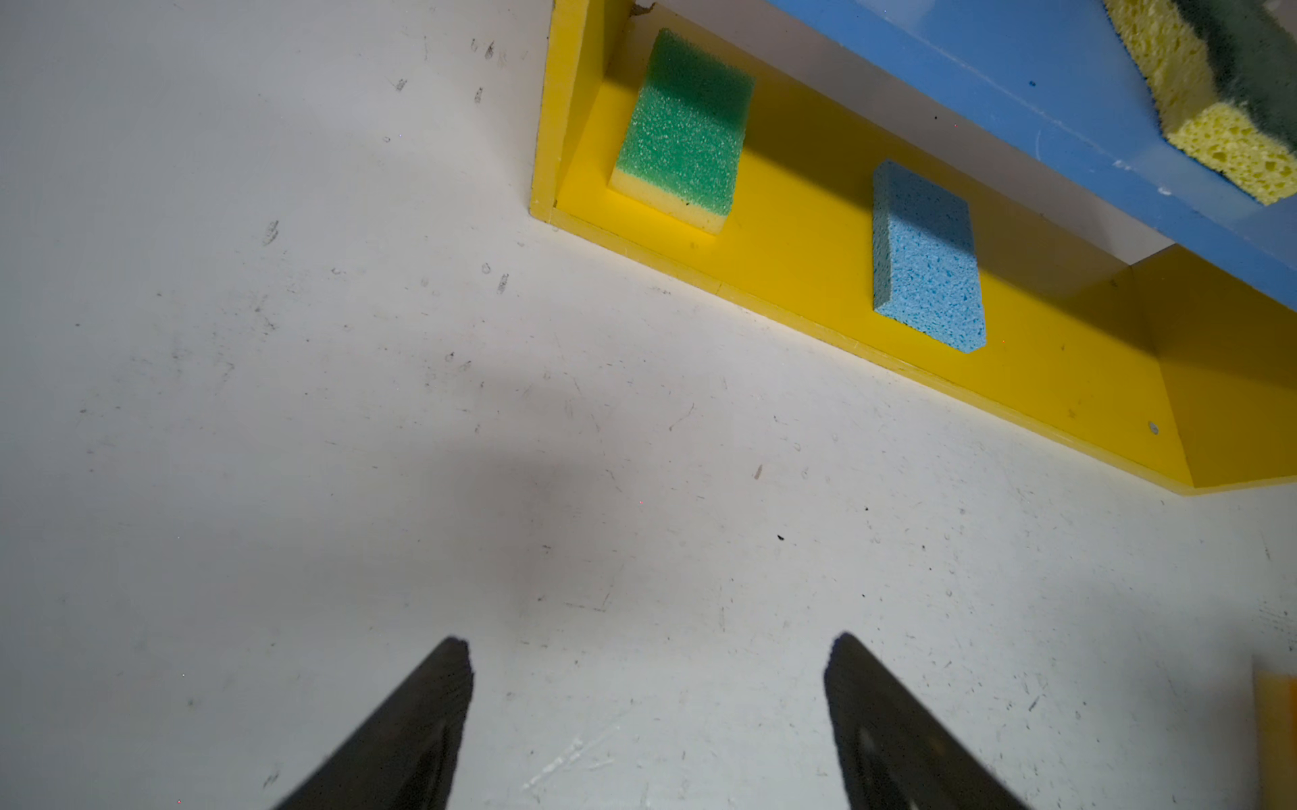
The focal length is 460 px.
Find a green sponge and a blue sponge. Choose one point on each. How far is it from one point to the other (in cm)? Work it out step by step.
Green sponge: pixel (677, 161), depth ≈ 25.0 cm
Blue sponge: pixel (925, 262), depth ≈ 30.0 cm
Difference in the image plane ≈ 17.1 cm
Depth difference = 30.0 - 25.0 = 5.0 cm
Straight-line distance = sqrt(difference in the image plane^2 + depth difference^2) = sqrt(17.1^2 + 5.0^2) = 17.8 cm
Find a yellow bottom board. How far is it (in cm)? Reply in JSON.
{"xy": [1064, 372], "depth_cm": 33.2}
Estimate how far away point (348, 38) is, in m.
0.25
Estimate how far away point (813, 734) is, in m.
0.20
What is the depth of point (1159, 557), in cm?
31.5
